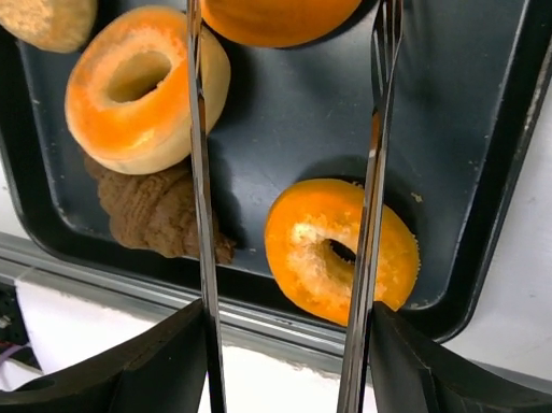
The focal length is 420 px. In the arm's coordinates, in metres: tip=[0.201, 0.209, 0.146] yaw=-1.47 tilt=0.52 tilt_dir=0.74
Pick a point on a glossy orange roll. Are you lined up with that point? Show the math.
Glossy orange roll: at (127, 108)
Where the gripper would land: (353, 215)
Gap right in the image ≈ -0.122 m
Gap up in the image ≈ 0.054 m
Image right, in the arm's axes = (cos(yaw), sin(yaw)) = (cos(-1.47), sin(-1.47)) = (0.101, -0.995)
Image up, in the arm's axes = (-sin(yaw), cos(yaw)) = (0.995, 0.101)
Move = gap right × image right + gap up × image up = -0.122 × (0.101, -0.995) + 0.054 × (0.995, 0.101) = (0.041, 0.127) m
Goal = tip + move = (0.201, 0.209) + (0.041, 0.127) = (0.242, 0.336) m
Distance to move = √(0.041² + 0.127²) = 0.133 m
Lined up (within 0.02 m)? 0.133 ≥ 0.02, so no
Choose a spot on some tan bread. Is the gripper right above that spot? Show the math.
Tan bread: at (55, 26)
Where the gripper would land: (353, 215)
Gap right in the image ≈ -0.173 m
Gap up in the image ≈ 0.094 m
Image right, in the arm's axes = (cos(yaw), sin(yaw)) = (cos(-1.47), sin(-1.47)) = (0.101, -0.995)
Image up, in the arm's axes = (-sin(yaw), cos(yaw)) = (0.995, 0.101)
Move = gap right × image right + gap up × image up = -0.173 × (0.101, -0.995) + 0.094 × (0.995, 0.101) = (0.076, 0.182) m
Goal = tip + move = (0.201, 0.209) + (0.076, 0.182) = (0.277, 0.391) m
Distance to move = √(0.076² + 0.182²) = 0.197 m
Lined up (within 0.02 m)? 0.197 ≥ 0.02, so no
